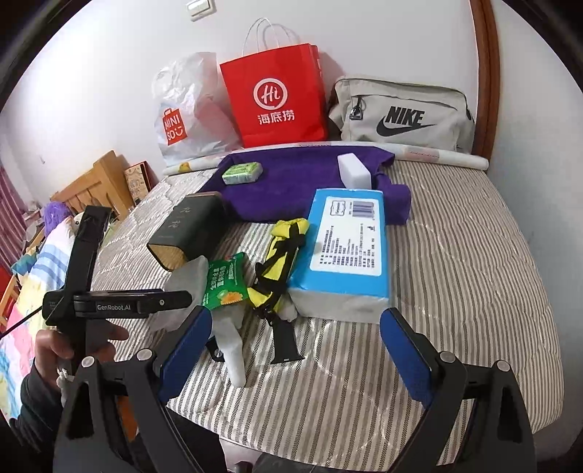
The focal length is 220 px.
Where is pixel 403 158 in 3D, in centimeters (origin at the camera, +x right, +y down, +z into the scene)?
(23.7, -19.5, 42.8)

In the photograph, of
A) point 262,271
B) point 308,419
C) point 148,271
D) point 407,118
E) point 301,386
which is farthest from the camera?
point 407,118

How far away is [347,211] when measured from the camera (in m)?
0.25

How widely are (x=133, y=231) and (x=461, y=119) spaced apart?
816mm

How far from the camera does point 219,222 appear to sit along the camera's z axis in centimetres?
33.0

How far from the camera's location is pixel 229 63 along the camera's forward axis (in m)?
0.40

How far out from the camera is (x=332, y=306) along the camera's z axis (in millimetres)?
200

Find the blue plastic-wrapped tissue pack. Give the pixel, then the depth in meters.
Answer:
(346, 251), 0.208 meters

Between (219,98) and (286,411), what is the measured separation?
2.244 feet

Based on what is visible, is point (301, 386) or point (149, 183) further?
point (149, 183)

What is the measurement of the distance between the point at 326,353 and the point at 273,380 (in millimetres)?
58

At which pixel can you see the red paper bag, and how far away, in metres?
(277, 102), 0.466 metres

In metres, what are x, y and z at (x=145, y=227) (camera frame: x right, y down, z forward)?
(-0.340, -0.044, 0.426)

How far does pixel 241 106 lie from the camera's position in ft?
1.60

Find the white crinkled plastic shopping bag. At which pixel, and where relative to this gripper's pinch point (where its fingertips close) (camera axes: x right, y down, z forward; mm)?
(186, 109), offset (-285, -392, 320)

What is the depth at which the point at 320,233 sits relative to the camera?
231mm

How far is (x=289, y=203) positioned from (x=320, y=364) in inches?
8.57

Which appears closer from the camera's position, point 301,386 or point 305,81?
point 301,386

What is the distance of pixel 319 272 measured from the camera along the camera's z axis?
0.20 metres

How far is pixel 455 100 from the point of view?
34.4 centimetres
